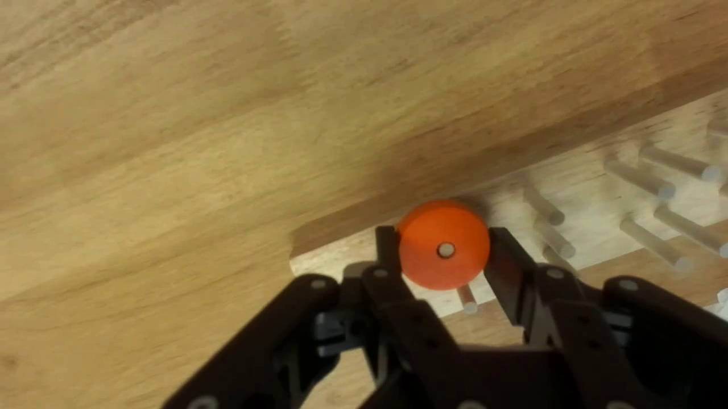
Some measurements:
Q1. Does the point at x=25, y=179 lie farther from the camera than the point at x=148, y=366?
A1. No

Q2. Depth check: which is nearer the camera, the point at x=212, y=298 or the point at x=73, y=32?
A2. The point at x=73, y=32

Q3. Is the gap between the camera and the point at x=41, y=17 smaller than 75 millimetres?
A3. No

